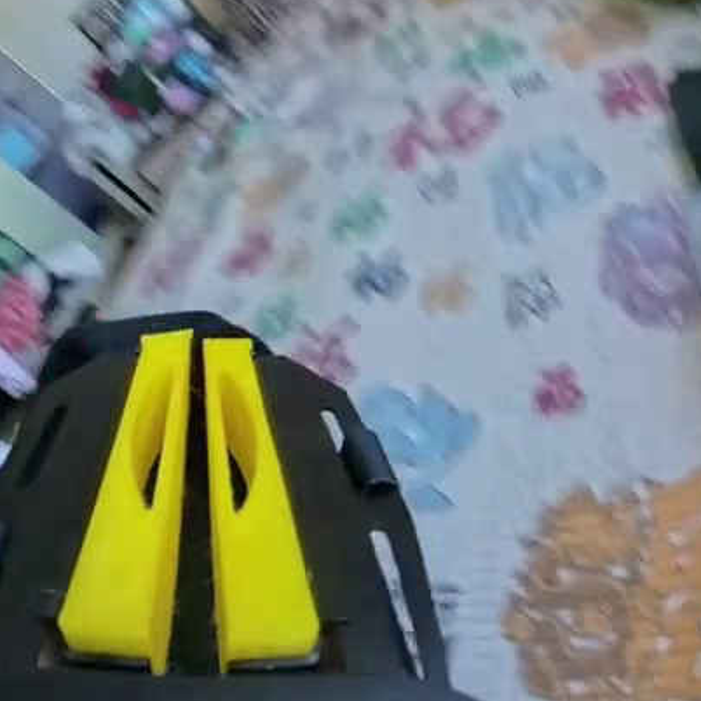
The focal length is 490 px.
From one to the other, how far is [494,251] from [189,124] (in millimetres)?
1661

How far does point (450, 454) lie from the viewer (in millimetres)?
454

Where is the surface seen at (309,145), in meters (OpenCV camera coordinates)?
(-0.072, -0.441, 1.015)

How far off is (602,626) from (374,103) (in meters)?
0.949

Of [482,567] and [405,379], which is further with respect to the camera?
[405,379]

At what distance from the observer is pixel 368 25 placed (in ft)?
4.093

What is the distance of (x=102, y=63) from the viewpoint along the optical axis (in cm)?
183.8

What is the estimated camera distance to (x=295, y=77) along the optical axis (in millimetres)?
1359

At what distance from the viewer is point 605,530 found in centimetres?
34.8

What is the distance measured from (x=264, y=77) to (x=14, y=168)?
1986 millimetres

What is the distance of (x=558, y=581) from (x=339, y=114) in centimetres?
97.8

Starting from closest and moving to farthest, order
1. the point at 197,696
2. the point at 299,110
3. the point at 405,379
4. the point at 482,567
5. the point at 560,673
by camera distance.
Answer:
the point at 197,696, the point at 560,673, the point at 482,567, the point at 405,379, the point at 299,110

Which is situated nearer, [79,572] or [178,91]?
[79,572]

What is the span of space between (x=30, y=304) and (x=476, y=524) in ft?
4.619

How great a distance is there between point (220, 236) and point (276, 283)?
0.305 metres

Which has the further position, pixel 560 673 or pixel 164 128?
pixel 164 128

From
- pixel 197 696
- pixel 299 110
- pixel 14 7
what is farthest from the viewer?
pixel 14 7

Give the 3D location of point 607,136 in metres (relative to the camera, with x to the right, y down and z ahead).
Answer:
(0.337, -0.257, 0.562)

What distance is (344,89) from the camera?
3.592 feet

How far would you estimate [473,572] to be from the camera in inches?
15.03

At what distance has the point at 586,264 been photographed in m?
0.487

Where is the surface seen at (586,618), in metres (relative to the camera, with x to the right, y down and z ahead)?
(0.185, 0.187, 0.319)

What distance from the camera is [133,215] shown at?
8.294 feet
